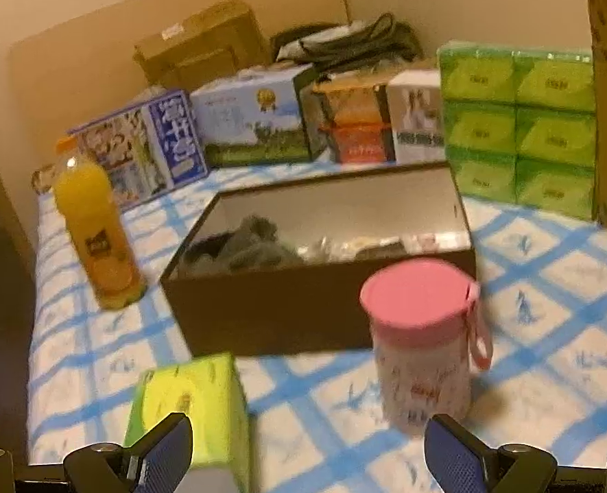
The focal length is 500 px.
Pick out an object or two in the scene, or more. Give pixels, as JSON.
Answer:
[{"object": "tissue pack", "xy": [199, 420]}]

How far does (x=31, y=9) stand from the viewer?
1.562 m

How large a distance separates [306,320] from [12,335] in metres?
1.737

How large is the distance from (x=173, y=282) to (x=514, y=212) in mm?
522

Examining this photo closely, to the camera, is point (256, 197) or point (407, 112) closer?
point (256, 197)

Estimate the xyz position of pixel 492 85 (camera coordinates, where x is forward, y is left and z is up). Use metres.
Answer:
(0.729, -0.288, 0.254)

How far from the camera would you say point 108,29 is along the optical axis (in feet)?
5.462

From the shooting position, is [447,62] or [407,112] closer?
[447,62]

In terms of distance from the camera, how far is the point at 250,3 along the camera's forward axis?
1862 mm

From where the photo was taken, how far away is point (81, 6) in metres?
1.636

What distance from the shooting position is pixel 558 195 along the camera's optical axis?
716mm

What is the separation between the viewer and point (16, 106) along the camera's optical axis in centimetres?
166.4

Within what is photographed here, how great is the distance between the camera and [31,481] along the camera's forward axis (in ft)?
0.254

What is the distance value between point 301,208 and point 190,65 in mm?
1078

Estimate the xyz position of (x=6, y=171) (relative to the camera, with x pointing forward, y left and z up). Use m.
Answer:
(1.728, 1.139, 0.314)

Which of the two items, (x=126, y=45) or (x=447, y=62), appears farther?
(x=126, y=45)

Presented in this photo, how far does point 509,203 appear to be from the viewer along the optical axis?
0.784 meters

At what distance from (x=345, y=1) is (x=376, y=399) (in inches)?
76.93
